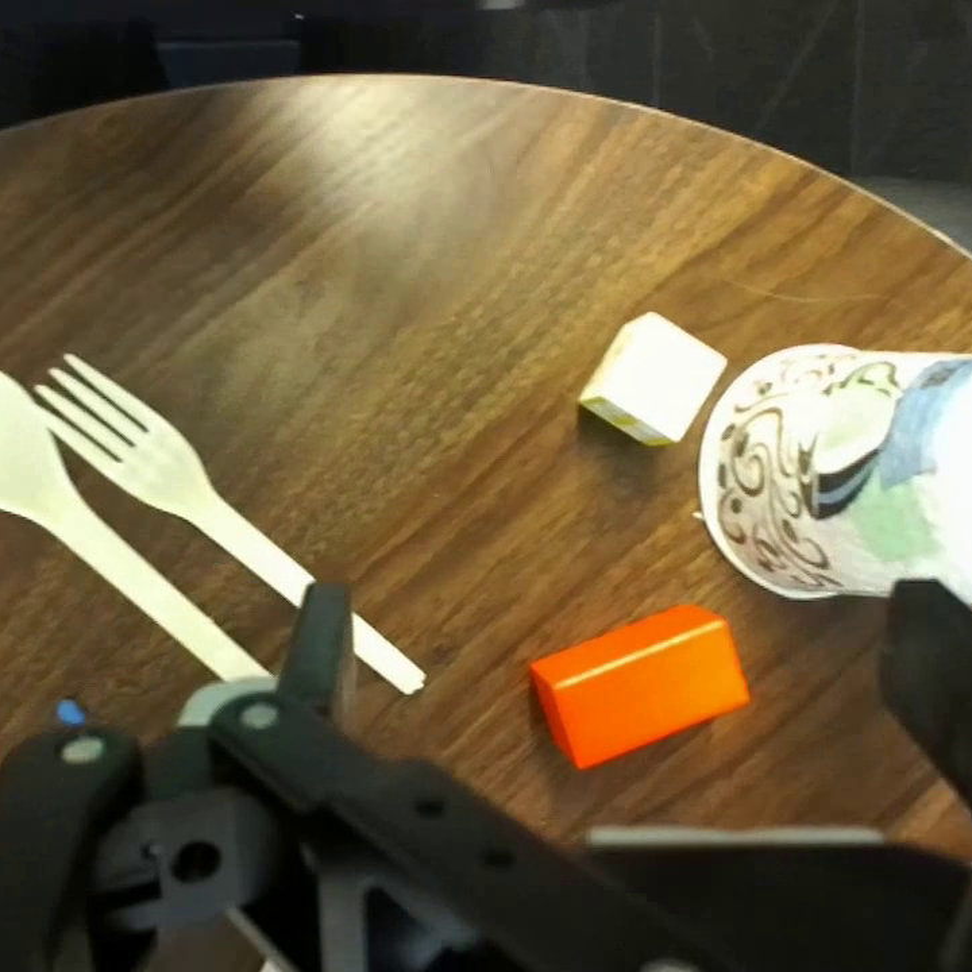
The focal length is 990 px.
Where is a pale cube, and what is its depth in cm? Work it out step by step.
Location: (655, 378)
Edges: (622, 431), (684, 330)
Span in pixels = √((684 - 622)² + (431 - 330)²) = 119 px
Real span ≈ 3.6 cm
Distance = focal length · real span / span in pixels = 990 · 3.6 / 119 = 29.9 cm
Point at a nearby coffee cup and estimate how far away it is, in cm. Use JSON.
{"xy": [829, 471], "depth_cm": 27.5}
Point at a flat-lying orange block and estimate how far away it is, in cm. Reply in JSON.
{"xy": [639, 686], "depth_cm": 30.8}
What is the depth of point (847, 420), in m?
0.277
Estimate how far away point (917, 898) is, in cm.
9.0
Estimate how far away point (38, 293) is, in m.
0.303
